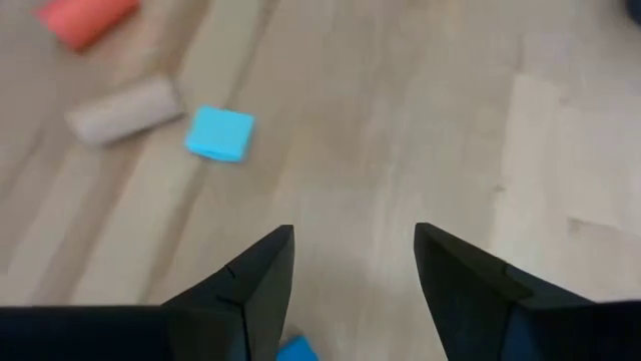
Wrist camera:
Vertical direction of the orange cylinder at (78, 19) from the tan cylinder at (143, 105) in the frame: up
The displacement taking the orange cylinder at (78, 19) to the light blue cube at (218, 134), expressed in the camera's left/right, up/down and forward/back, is 10.0 cm to the right, 8.0 cm down and 1.6 cm back.
